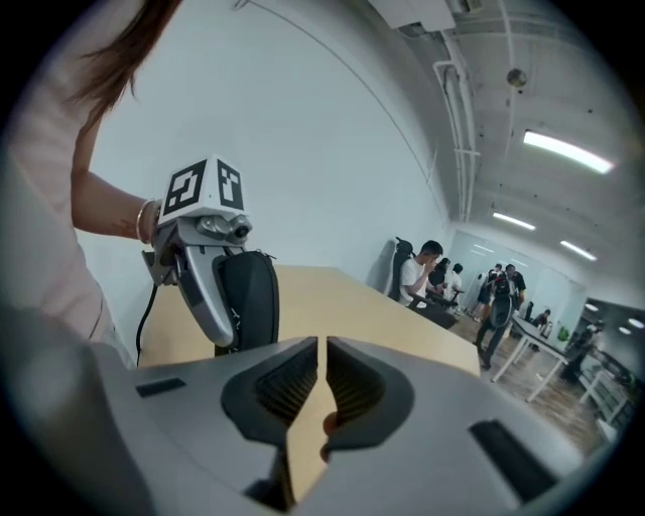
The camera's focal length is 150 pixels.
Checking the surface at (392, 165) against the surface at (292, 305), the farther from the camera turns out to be the surface at (392, 165).
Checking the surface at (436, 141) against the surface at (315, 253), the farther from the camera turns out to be the surface at (436, 141).
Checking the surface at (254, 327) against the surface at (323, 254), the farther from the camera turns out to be the surface at (323, 254).
